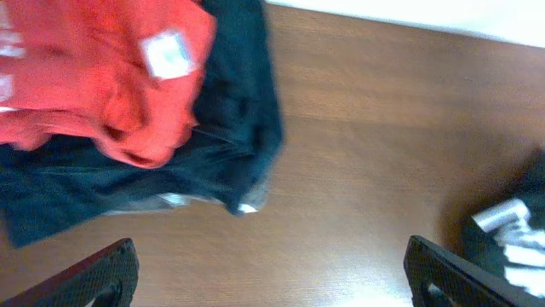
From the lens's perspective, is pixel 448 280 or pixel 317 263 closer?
pixel 448 280

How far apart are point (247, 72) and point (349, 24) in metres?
0.193

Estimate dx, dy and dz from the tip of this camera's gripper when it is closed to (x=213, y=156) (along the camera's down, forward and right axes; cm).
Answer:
(-3.1, 16.6, -5.6)

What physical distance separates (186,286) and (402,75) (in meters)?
0.398

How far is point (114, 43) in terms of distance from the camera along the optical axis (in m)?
0.241

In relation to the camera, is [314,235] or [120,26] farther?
[314,235]

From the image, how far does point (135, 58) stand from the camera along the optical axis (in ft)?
0.779

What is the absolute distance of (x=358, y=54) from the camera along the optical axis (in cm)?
38.3

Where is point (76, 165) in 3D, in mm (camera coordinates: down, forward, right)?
(10, 242, -174)

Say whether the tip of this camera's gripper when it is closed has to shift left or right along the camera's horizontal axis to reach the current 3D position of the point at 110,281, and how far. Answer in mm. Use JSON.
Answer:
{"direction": "left", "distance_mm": 47}

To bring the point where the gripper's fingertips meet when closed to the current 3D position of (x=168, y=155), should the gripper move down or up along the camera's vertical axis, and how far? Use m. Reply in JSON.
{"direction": "up", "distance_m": 0.032}

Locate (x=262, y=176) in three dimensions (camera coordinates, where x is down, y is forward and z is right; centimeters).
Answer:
(2.3, 29.5, -1.1)

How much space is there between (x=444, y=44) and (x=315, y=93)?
0.223 meters

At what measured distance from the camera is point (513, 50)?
43.8cm

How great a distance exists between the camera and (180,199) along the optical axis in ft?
1.001

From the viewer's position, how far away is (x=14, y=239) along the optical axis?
24.9cm

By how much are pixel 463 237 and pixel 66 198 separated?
19.34 inches

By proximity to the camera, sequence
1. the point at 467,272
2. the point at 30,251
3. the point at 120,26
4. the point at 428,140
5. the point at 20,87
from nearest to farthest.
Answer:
the point at 467,272, the point at 20,87, the point at 120,26, the point at 30,251, the point at 428,140

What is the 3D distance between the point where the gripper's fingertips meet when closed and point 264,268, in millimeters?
264

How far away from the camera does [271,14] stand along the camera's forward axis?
0.362 m

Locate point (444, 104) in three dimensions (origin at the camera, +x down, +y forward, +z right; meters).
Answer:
(-0.073, 0.405, 0.253)

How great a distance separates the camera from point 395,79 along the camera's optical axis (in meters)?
0.392

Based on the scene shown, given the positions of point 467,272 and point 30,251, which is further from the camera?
point 30,251

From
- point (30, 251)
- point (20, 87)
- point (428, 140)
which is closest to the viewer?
point (20, 87)

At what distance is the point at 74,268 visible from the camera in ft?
0.233

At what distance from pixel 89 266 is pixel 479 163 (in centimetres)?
49.2

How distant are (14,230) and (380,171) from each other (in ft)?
1.328
